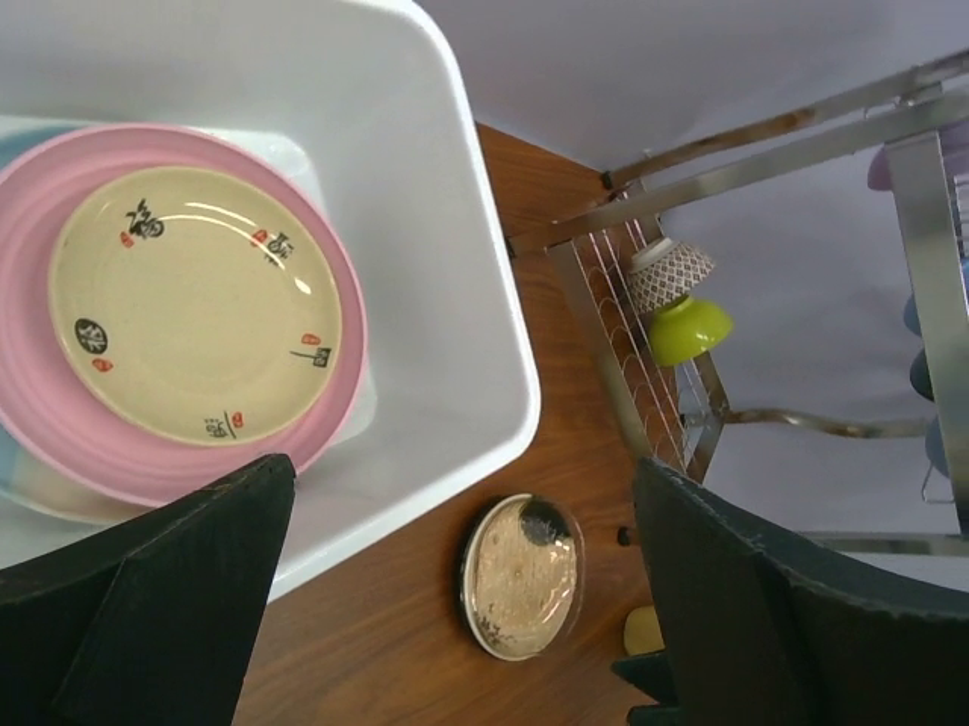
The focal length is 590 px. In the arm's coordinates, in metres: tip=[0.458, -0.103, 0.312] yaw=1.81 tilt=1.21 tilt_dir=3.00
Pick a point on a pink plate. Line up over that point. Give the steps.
Pink plate: pixel (49, 409)
Spot straight below the gripper: (176, 477)
Error right in the image ≈ -0.058 m
Error up in the image ≈ 0.029 m
Image right, in the arm's axes = (cos(yaw), sin(yaw)) = (cos(1.81), sin(1.81)) = (-0.237, 0.972)
Image up, in the arm's axes = (-sin(yaw), cos(yaw)) = (-0.972, -0.237)
Move = error right · image right + error up · image up = -0.058 · (-0.237, 0.972) + 0.029 · (-0.972, -0.237) = (-0.014, -0.063) m
New position = tip + move = (0.458, -0.103) + (-0.014, -0.063) = (0.444, -0.166) m
Length of the move = √((-0.014)² + (-0.063)²) = 0.065 m
Lined up already (within 0.02 m)? 0.065 ≥ 0.02, so no
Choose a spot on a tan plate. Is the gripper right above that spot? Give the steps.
Tan plate: pixel (193, 291)
Spot straight below the gripper: (176, 477)
Error right in the image ≈ -0.002 m
Error up in the image ≈ 0.099 m
Image right, in the arm's axes = (cos(yaw), sin(yaw)) = (cos(1.81), sin(1.81)) = (-0.237, 0.972)
Image up, in the arm's axes = (-sin(yaw), cos(yaw)) = (-0.972, -0.237)
Move = error right · image right + error up · image up = -0.002 · (-0.237, 0.972) + 0.099 · (-0.972, -0.237) = (-0.096, -0.025) m
New position = tip + move = (0.458, -0.103) + (-0.096, -0.025) = (0.362, -0.128) m
Length of the move = √((-0.096)² + (-0.025)²) = 0.099 m
Lined up (within 0.02 m)? 0.099 ≥ 0.02, so no
